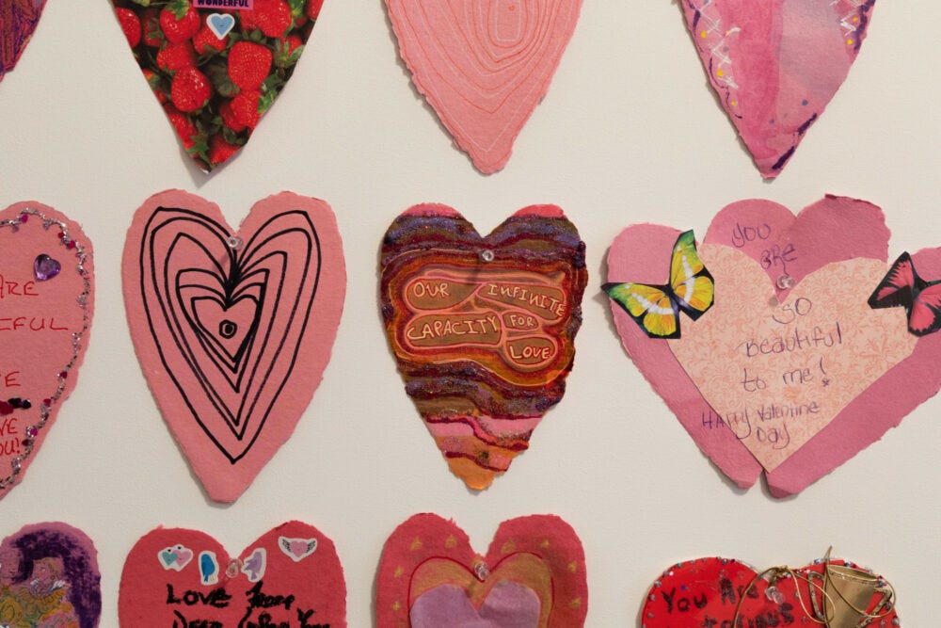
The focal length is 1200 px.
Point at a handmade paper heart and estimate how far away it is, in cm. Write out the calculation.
Location: (233, 323)
Endpoints: (228, 501), (259, 201)
Span in the image = √((259 - 228)² + (501 - 201)²) = 302 px
Actual span ≈ 14.9 cm
Distance from the camera = focal length × actual span / span in the image = 1200 × 14.9 / 302 = 59.2 cm
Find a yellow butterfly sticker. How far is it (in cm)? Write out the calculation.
Location: (670, 296)
Endpoints: (633, 318), (705, 266)
Span in the image = √((705 - 633)² + (318 - 266)²) = 89 px
Actual span ≈ 4.6 cm
Distance from the camera = focal length × actual span / span in the image = 1200 × 4.6 / 89 = 62.0 cm
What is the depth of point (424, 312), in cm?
60.5
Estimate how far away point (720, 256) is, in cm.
62.7
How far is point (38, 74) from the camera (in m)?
0.584
